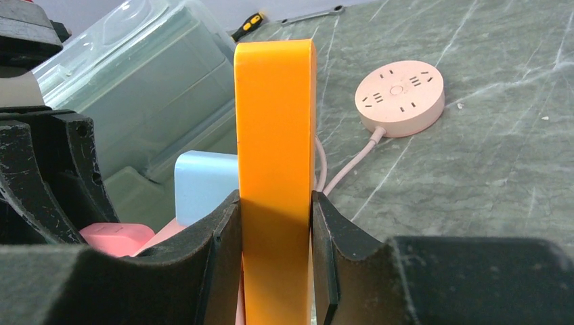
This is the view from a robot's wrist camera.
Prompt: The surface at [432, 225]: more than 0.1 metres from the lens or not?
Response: Yes

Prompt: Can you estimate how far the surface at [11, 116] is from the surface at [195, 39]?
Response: Approx. 0.167 metres

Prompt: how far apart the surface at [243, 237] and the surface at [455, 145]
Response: Approx. 0.266 metres

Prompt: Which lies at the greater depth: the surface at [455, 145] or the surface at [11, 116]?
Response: The surface at [455, 145]

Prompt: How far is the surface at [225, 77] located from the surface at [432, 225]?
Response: Approx. 0.256 metres

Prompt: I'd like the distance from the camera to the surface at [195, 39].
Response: Approx. 0.284 metres

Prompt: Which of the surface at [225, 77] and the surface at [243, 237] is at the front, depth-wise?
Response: The surface at [243, 237]

